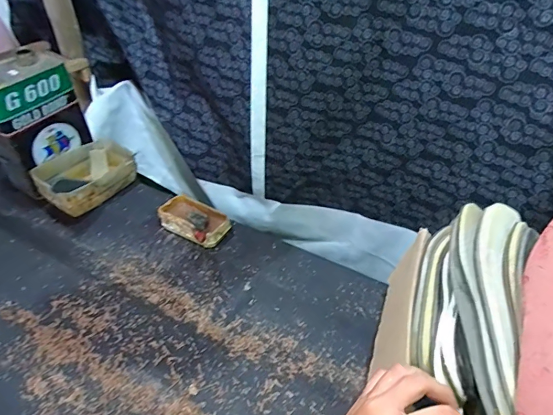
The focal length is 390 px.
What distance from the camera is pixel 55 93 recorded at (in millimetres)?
787

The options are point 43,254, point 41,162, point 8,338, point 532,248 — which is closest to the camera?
point 532,248

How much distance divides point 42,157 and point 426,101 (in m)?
0.760

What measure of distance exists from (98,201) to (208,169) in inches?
10.45

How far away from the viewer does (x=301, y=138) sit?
0.800m

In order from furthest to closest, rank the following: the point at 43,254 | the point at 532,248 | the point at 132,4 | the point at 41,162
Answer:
the point at 132,4, the point at 41,162, the point at 43,254, the point at 532,248

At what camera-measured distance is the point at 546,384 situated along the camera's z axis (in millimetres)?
340

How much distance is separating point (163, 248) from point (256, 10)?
468 millimetres

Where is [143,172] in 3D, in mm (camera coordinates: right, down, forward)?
(-371, -98, 1109)

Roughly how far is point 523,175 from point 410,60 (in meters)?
0.268

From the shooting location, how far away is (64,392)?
528 millimetres

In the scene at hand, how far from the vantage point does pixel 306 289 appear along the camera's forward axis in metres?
0.666

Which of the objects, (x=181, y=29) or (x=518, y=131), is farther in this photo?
(x=181, y=29)

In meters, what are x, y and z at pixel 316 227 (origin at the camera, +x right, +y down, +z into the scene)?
(0.098, 0.050, 0.948)

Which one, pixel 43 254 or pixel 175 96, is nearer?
pixel 43 254

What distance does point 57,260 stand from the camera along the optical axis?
726mm

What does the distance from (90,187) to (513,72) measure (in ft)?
2.513

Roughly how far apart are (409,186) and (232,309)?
422 mm

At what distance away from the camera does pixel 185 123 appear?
3.051 ft

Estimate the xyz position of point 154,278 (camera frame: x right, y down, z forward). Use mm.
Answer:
(-220, 129, 709)

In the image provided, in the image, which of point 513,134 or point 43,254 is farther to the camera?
point 43,254

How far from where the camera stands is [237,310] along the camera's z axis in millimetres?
653

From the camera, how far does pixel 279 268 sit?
2.294 ft
